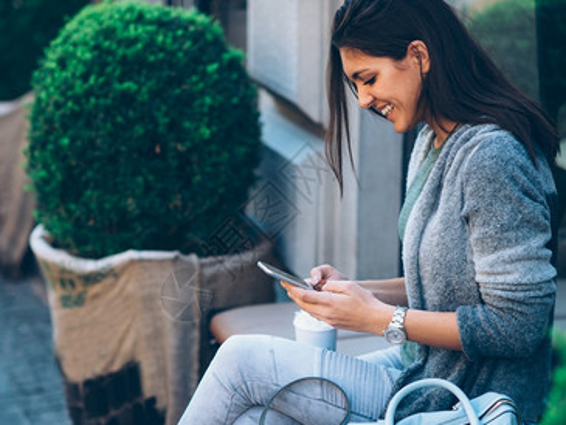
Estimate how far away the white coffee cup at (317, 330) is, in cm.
281.6
